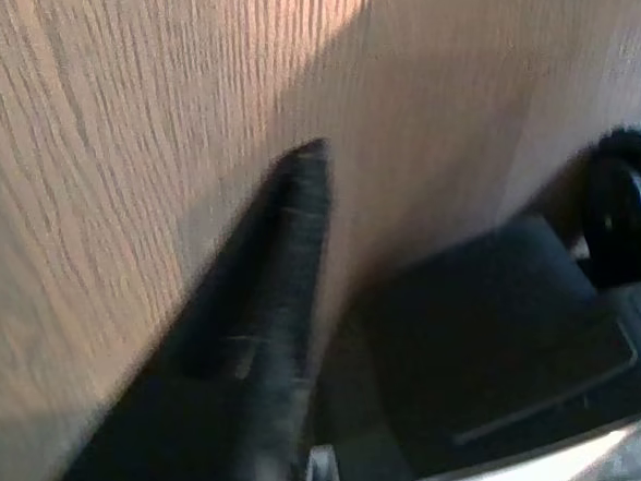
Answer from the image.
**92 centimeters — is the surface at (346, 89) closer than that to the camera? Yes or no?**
Yes

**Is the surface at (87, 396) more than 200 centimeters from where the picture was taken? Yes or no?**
No

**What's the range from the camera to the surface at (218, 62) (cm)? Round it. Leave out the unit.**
44

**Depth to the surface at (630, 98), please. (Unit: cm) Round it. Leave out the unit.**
53

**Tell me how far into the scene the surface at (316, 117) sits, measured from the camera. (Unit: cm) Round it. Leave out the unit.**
49

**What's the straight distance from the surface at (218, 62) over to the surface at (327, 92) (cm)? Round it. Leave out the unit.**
7

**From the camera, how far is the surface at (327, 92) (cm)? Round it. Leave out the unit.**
47

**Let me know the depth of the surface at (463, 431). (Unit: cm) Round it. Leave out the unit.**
42

